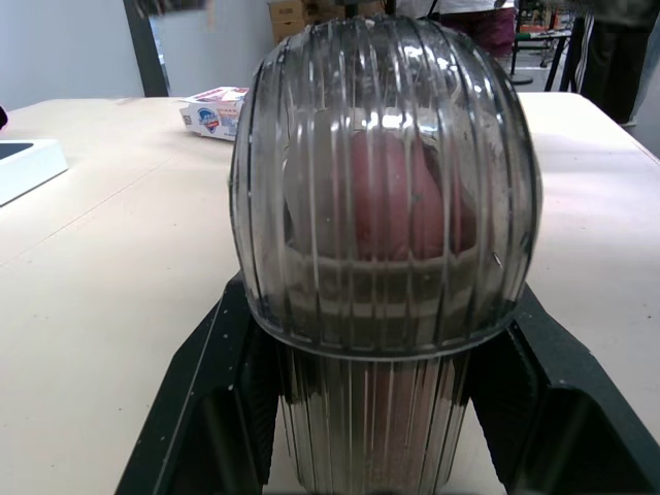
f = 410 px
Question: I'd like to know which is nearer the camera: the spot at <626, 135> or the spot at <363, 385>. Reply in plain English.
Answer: That's the spot at <363, 385>.

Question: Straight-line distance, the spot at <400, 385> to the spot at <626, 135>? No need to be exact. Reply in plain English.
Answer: About 413 mm.

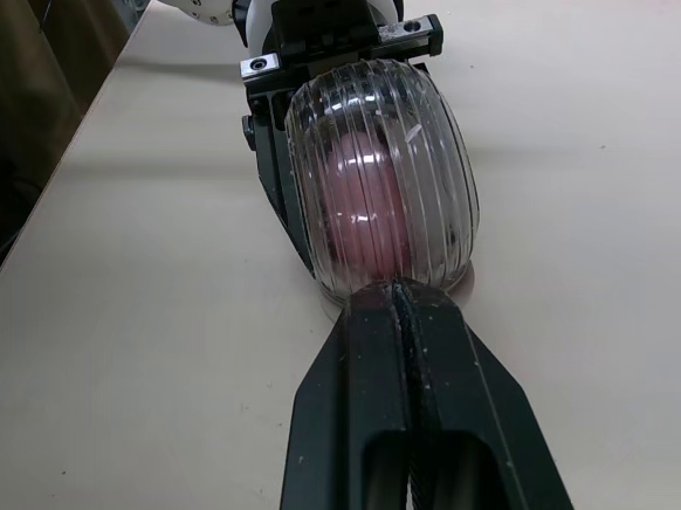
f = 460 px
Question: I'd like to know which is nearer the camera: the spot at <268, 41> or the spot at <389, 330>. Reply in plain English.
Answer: That's the spot at <389, 330>.

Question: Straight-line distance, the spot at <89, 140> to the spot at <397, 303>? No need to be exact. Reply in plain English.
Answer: About 256 mm.

